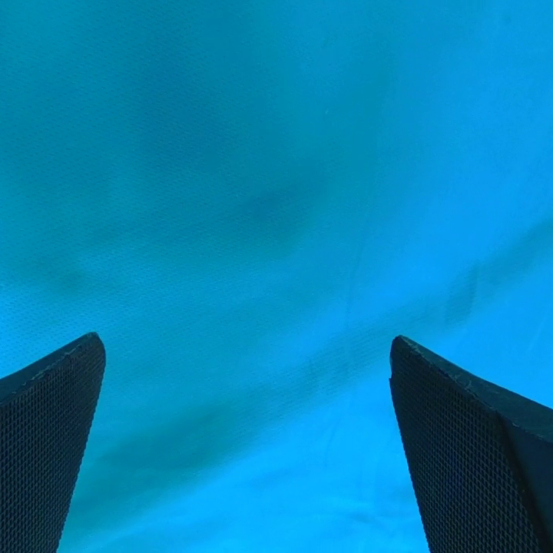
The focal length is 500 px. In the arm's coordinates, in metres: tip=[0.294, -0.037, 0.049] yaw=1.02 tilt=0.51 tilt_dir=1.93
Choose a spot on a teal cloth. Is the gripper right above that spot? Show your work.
Teal cloth: pixel (256, 185)
Spot straight below the gripper: (210, 283)
Error right in the image ≈ 0.017 m
Error up in the image ≈ 0.037 m
Image right, in the arm's axes = (cos(yaw), sin(yaw)) = (cos(1.02), sin(1.02)) = (0.523, 0.852)
Image up, in the arm's axes = (-sin(yaw), cos(yaw)) = (-0.852, 0.523)
Move = error right × image right + error up × image up = 0.017 × (0.523, 0.852) + 0.037 × (-0.852, 0.523) = (-0.023, 0.034) m
New position = tip + move = (0.294, -0.037) + (-0.023, 0.034) = (0.271, -0.003) m
Length of the move = √((-0.023)² + 0.034²) = 0.041 m
Lined up (within 0.02 m)? 0.041 ≥ 0.02, so no
